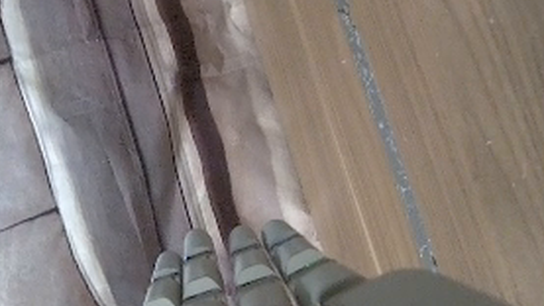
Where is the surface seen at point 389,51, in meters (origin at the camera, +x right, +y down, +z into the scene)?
(0.068, -0.055, 0.318)

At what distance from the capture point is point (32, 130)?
511 mm

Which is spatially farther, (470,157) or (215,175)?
(215,175)

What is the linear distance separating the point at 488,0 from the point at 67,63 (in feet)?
1.508

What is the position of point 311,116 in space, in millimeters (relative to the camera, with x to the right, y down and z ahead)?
(35, -31, 495)

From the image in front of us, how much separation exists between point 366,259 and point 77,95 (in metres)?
0.379

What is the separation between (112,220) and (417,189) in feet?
1.150

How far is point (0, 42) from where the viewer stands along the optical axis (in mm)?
515

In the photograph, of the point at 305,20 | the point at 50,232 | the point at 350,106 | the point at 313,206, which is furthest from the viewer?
the point at 313,206

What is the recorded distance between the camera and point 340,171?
452mm

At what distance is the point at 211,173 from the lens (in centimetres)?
58.1

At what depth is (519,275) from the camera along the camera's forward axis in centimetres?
25.1

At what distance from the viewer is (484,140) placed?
0.831 feet

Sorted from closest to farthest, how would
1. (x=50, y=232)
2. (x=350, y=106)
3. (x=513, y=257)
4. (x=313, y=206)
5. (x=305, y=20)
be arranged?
1. (x=513, y=257)
2. (x=350, y=106)
3. (x=305, y=20)
4. (x=50, y=232)
5. (x=313, y=206)

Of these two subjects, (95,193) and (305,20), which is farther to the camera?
(95,193)

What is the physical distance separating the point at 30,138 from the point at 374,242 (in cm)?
41.1

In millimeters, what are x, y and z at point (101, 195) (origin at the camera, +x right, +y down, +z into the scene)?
(-212, 45, 515)

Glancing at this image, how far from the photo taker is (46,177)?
1.650 feet

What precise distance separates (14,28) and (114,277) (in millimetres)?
317

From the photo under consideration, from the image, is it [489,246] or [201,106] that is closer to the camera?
[489,246]

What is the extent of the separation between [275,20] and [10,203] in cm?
37.4

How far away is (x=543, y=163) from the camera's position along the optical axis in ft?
0.728

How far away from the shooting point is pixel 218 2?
0.635 meters
